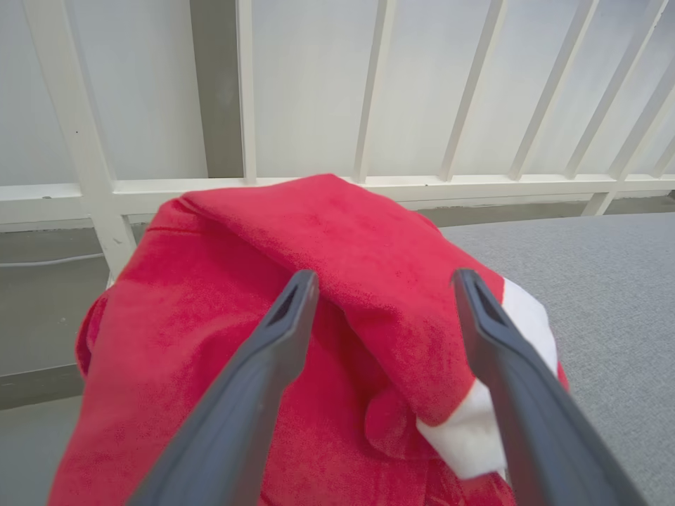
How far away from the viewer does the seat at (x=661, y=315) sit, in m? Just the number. 0.231
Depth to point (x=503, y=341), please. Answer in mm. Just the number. 77
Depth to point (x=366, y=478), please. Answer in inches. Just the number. 5.3
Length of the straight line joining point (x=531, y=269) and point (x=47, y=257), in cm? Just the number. 71.0
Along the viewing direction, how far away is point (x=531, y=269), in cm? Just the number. 26.1
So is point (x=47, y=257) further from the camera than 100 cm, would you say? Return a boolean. False
